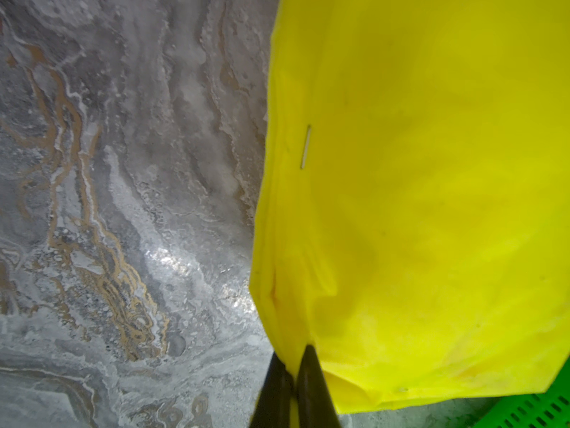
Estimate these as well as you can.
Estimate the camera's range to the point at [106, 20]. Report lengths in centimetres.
Around 10.3cm
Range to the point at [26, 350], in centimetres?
Around 13.6cm
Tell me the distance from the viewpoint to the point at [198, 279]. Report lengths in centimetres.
Around 13.9cm
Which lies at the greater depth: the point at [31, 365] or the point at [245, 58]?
The point at [31, 365]
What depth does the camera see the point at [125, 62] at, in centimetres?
Around 10.8cm
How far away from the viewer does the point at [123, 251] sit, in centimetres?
Around 12.9cm
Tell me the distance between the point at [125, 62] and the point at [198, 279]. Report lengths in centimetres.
Around 10.4cm
